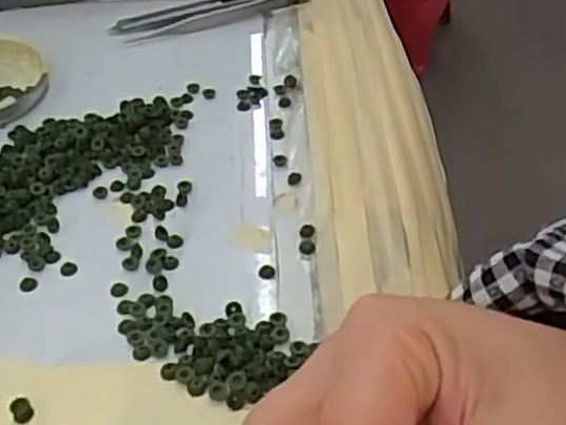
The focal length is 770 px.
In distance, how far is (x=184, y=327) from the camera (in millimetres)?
310

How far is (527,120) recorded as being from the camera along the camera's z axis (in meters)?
1.82

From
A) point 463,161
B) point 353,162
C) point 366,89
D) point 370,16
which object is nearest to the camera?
point 353,162

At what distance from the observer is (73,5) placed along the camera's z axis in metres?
0.50

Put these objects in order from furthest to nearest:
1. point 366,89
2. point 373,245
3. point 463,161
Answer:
point 463,161, point 366,89, point 373,245

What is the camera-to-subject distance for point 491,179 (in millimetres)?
1736

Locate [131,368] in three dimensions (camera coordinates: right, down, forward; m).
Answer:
(-0.059, 0.061, 0.299)

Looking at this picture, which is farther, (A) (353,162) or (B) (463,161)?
(B) (463,161)

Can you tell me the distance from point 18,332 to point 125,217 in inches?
2.88

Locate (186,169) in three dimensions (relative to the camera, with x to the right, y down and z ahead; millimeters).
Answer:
(-48, -21, 382)

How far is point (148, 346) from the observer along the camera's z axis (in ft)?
1.00

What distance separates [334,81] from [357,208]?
99 mm

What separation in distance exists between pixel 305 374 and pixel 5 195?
217mm

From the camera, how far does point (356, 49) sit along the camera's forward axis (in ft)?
1.45

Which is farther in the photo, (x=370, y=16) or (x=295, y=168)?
(x=370, y=16)

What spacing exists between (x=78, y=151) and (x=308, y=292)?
14.3 cm

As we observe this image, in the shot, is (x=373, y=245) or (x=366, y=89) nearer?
(x=373, y=245)

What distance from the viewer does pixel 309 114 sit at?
403 millimetres

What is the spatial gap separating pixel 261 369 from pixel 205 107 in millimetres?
179

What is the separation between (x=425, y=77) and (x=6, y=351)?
1.58 metres

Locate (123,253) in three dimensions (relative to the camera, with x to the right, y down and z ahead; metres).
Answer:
(-0.071, 0.018, 0.341)

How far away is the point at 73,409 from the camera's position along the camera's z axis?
0.29 m

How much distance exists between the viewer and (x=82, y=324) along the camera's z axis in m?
0.31
